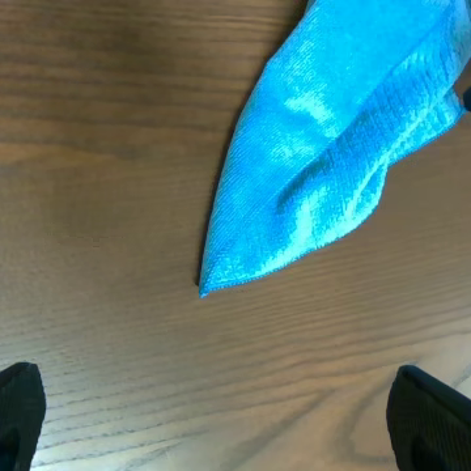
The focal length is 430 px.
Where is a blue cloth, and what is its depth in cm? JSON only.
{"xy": [353, 102], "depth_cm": 29.6}
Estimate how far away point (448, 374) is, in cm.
33.9
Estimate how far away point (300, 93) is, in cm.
28.3
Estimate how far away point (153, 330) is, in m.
0.27
